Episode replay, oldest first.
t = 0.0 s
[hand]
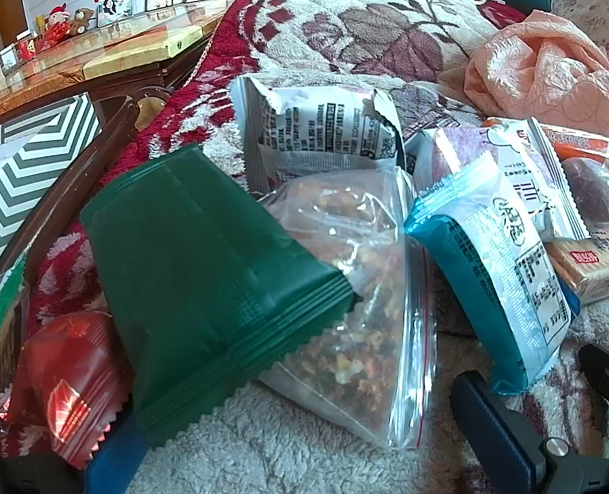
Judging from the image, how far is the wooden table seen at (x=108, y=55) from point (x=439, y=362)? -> 59.8 centimeters
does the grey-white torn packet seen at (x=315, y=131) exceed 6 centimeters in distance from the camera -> yes
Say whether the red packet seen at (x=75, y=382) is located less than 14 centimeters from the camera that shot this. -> yes
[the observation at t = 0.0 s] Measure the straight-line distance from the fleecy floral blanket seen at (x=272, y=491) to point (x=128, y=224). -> 9.0 centimeters
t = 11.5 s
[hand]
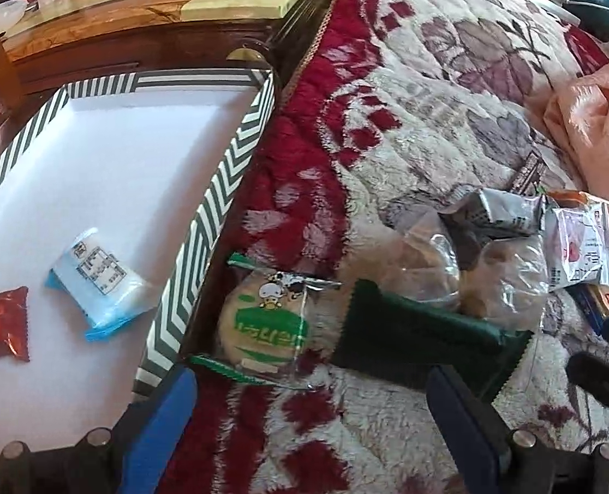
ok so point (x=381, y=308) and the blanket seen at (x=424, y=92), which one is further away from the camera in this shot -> the blanket seen at (x=424, y=92)
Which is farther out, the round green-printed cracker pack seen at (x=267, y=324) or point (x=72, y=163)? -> point (x=72, y=163)
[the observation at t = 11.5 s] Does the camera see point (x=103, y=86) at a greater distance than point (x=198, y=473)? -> yes
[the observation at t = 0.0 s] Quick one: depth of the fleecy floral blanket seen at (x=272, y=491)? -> 8.0 centimeters
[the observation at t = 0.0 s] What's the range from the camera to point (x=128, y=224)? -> 8.8 centimeters
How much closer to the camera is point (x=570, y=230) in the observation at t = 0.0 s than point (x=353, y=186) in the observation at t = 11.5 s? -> 12.3 centimeters
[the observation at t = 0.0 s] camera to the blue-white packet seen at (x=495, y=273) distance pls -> 8.7 centimeters
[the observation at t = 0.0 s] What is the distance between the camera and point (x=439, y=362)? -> 10.7 centimeters
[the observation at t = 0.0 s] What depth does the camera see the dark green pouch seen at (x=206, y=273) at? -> 7.1 centimeters
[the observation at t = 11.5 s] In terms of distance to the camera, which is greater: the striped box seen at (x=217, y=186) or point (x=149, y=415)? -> the striped box seen at (x=217, y=186)
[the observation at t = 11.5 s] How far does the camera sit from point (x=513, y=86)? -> 36.3 centimeters
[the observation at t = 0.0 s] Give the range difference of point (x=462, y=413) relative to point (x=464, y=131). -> -3.6 centimeters
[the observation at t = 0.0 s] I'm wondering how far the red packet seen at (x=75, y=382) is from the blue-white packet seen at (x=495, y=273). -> 11.7 centimeters
